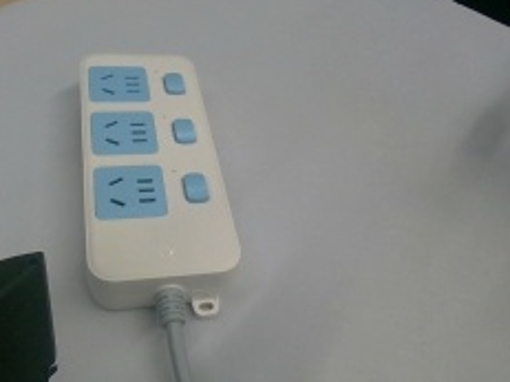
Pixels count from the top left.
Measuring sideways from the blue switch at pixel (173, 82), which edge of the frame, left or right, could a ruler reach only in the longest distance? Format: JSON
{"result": "right"}

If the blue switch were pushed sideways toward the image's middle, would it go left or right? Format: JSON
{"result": "right"}

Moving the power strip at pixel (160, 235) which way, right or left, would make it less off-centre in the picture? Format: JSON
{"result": "right"}

